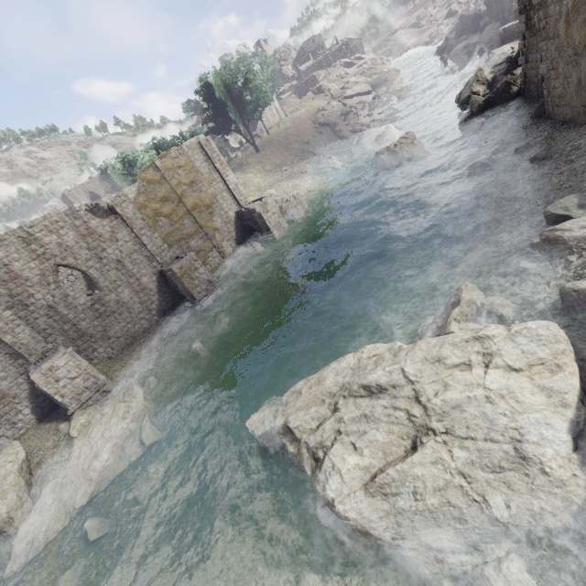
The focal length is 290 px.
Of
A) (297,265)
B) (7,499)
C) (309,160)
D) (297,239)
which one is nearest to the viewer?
(7,499)

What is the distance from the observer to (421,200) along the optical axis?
19.3 metres

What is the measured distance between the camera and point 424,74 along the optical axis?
51250 millimetres

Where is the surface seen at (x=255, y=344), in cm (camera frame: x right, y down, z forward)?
(-213, 297, 1681)

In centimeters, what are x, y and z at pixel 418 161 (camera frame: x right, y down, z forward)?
(1037, -1083, 2414)

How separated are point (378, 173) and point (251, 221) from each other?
12480mm

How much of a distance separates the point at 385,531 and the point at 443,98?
45528 millimetres

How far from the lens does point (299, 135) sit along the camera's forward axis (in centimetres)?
4966

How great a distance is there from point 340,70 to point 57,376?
3295 inches

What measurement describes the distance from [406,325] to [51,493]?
17.9 meters

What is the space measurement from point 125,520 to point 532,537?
13.5 m

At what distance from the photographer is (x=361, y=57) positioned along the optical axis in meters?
69.0

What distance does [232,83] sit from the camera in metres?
41.7

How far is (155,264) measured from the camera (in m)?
23.1

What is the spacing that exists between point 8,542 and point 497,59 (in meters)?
45.6

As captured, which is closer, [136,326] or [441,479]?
[441,479]

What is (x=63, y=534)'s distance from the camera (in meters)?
12.4

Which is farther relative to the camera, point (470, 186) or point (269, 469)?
point (470, 186)

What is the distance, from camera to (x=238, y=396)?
14273 mm

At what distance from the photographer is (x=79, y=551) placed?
1153 centimetres

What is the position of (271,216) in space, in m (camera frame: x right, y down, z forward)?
(-1.95, -6.93, 26.56)

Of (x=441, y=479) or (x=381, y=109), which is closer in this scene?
(x=441, y=479)

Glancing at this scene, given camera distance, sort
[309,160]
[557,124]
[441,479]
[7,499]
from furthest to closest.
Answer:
[309,160] > [557,124] > [7,499] > [441,479]
